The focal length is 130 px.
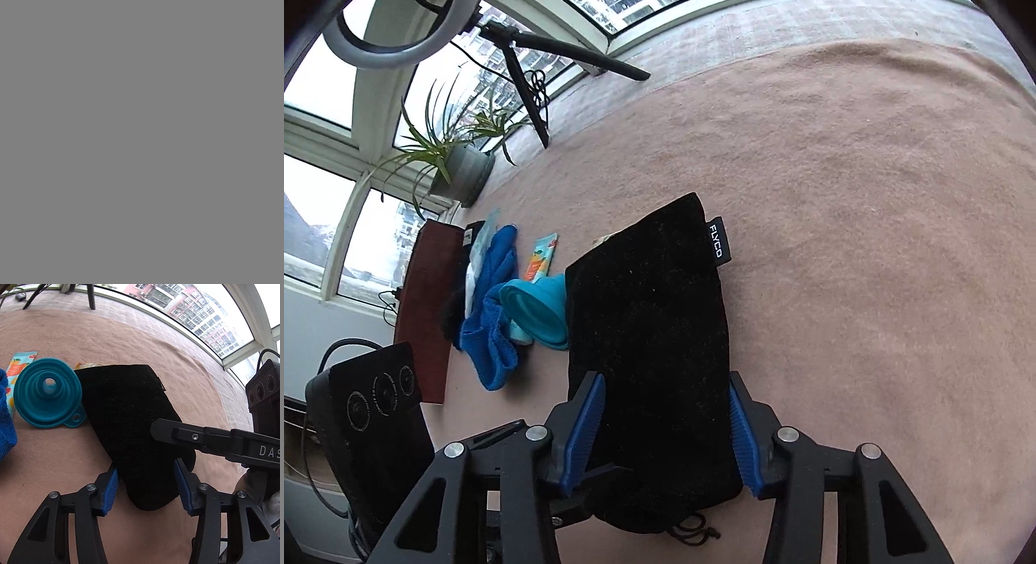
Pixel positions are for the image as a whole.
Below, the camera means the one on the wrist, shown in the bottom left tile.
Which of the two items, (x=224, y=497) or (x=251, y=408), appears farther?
(x=251, y=408)

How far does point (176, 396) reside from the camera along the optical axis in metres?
0.238

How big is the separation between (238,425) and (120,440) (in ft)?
1.738

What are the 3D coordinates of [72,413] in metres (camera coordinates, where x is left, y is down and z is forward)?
(0.067, -0.010, 0.118)

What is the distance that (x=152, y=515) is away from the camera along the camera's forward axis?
132 mm

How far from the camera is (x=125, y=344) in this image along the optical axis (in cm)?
21.6

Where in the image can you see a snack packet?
(19, 363)

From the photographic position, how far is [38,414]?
0.097m

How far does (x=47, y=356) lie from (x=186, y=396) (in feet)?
0.843

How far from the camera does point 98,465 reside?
0.126 m

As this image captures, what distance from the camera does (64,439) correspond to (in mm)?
116

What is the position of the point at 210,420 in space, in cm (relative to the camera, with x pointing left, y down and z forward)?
(-16.6, -0.9, 28.3)

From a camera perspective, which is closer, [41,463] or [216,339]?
[41,463]

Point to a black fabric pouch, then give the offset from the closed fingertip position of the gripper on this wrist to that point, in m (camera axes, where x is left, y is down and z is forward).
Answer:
(129, 418), offset (0.018, -0.044, -0.007)

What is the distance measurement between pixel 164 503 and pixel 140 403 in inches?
4.07

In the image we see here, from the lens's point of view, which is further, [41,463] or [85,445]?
[85,445]

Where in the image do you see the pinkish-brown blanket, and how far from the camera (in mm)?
(129,344), 221 mm

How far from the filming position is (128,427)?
0.388 ft

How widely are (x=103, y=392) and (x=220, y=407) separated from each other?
1.198 feet

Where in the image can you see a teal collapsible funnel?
(47, 396)

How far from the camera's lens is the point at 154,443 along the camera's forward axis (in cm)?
12.2
